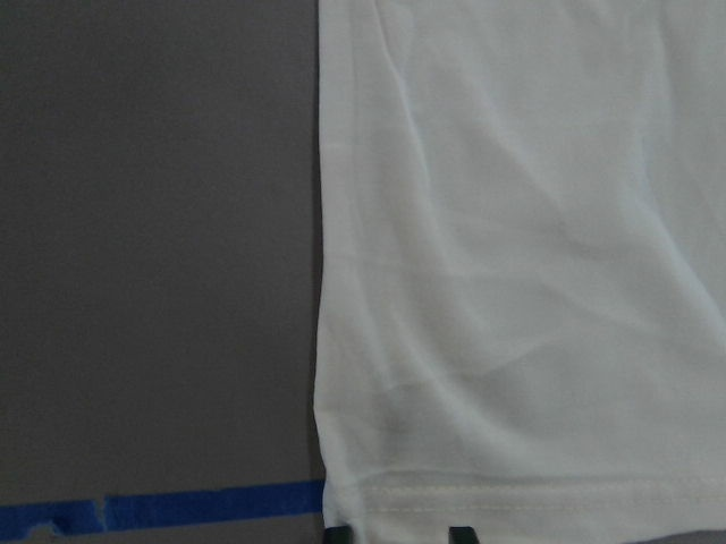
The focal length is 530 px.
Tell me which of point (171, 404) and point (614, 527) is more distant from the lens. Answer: Point (614, 527)
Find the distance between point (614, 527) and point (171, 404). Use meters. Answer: 0.154 metres
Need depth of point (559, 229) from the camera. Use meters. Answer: 0.177 metres
